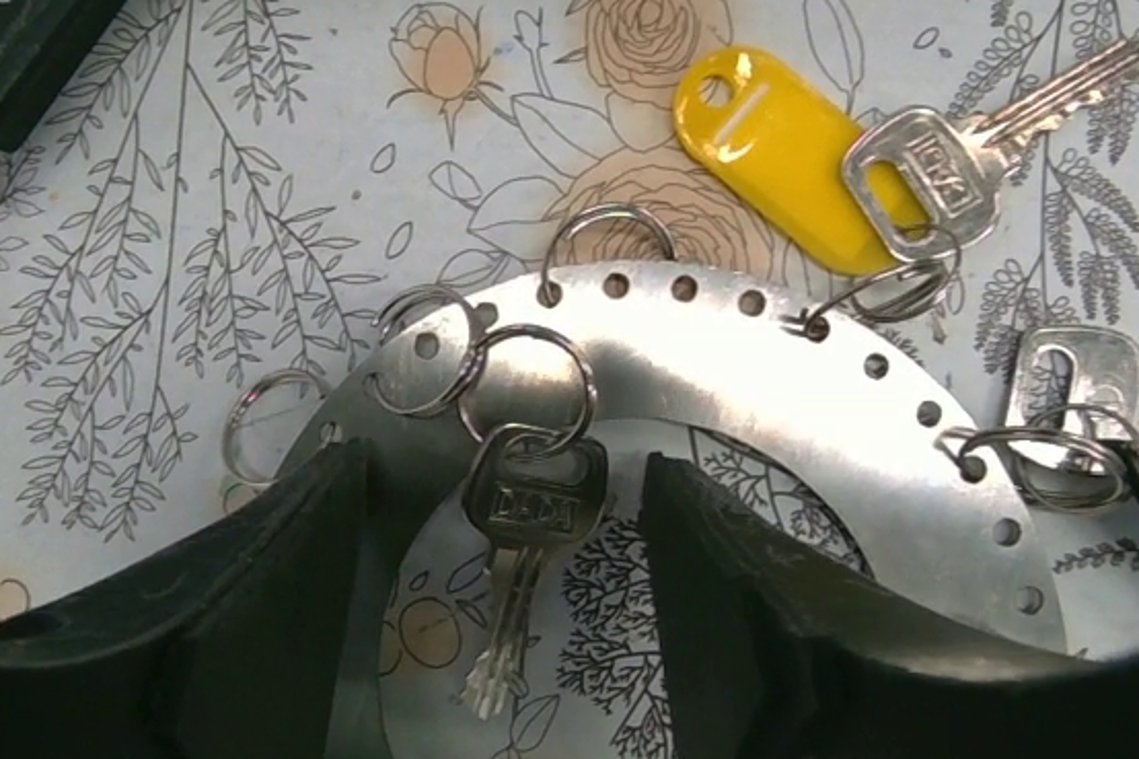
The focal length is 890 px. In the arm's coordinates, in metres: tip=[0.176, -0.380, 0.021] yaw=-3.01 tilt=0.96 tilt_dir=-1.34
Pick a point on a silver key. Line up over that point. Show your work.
Silver key: pixel (952, 157)
Going straight down, the gripper lands at: (513, 478)
Error right in the image: about 0.074 m
Error up in the image: about 0.055 m
Image right, in the arm's axes = (cos(yaw), sin(yaw)) = (cos(-3.01), sin(-3.01)) = (-0.991, -0.131)
Image up, in the arm's axes = (-sin(yaw), cos(yaw)) = (0.131, -0.991)
Move = error right * image right + error up * image up = 0.074 * (-0.991, -0.131) + 0.055 * (0.131, -0.991) = (-0.066, -0.064) m
Goal = tip + move = (0.176, -0.380) + (-0.066, -0.064) = (0.110, -0.444) m
Distance to move = sqrt((-0.066)^2 + (-0.064)^2) = 0.092 m
Lined up before the move (within 0.02 m)? 0.092 >= 0.02, so no
